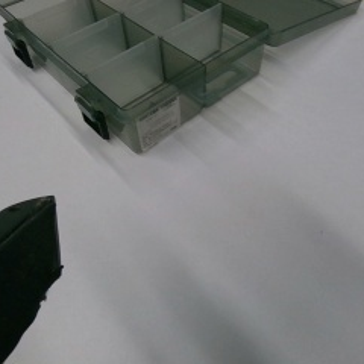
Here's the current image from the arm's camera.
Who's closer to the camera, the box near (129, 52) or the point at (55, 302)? point at (55, 302)
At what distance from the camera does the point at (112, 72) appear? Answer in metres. 0.226
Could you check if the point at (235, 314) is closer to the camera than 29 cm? yes
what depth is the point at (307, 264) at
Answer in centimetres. 17.2
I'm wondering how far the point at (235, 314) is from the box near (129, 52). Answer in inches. 7.0
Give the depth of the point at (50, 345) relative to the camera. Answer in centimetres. 16.1
